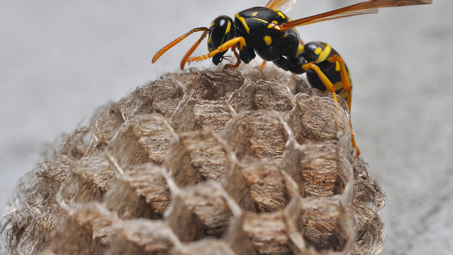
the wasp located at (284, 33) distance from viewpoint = 5 cm
